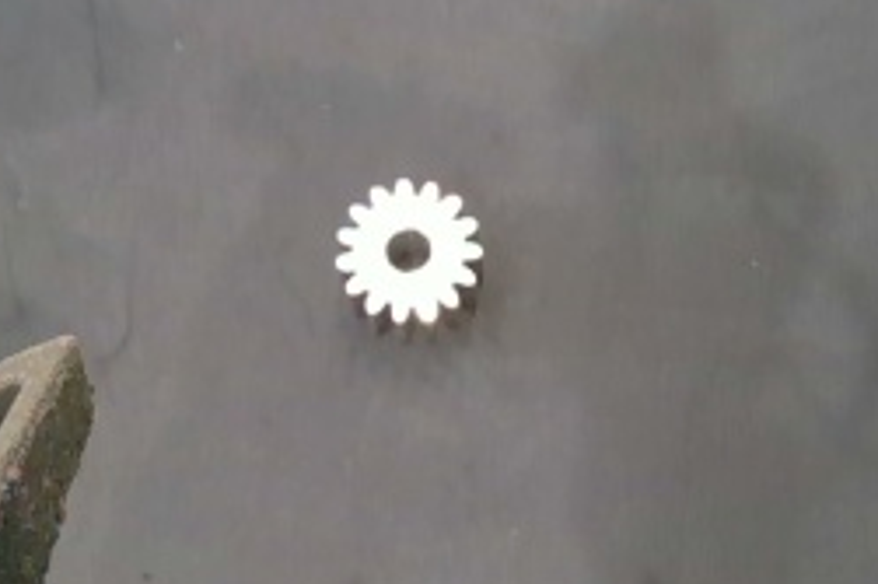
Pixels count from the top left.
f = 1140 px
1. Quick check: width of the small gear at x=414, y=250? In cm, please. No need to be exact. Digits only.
5
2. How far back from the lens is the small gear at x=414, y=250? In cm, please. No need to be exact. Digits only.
41
